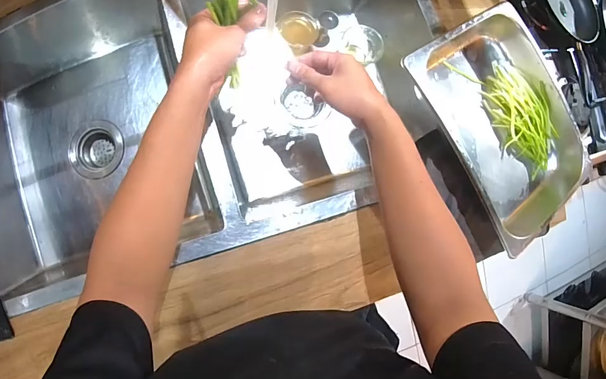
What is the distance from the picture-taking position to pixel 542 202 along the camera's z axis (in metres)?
0.577

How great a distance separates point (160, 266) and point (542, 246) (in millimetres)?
1779

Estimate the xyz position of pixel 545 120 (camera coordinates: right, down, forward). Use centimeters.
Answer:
(40.3, -12.5, 55.0)

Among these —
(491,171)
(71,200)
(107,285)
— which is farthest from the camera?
(71,200)

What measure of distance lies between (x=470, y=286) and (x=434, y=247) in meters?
0.057

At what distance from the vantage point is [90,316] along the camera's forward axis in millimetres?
300

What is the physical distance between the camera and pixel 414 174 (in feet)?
1.348

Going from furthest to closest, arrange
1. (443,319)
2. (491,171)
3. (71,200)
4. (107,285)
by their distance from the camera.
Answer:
(71,200), (491,171), (443,319), (107,285)

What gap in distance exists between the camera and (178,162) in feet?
1.202

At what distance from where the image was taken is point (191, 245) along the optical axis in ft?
1.565

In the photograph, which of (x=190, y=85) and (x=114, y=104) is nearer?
(x=190, y=85)

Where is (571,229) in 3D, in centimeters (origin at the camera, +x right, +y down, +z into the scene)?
(135.5, 15.7, 160.8)

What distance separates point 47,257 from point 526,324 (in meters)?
1.840

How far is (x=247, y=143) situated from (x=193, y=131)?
30.5 cm

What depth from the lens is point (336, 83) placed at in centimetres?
44.2

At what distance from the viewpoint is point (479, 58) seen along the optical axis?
565 mm

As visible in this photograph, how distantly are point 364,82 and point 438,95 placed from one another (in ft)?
0.538

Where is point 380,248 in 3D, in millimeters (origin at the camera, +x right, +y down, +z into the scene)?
(107, 80, 527)

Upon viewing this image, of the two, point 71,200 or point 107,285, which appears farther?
point 71,200

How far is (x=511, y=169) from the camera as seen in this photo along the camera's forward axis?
22.31 inches

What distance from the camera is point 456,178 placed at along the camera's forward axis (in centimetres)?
54.6

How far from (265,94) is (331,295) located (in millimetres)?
379
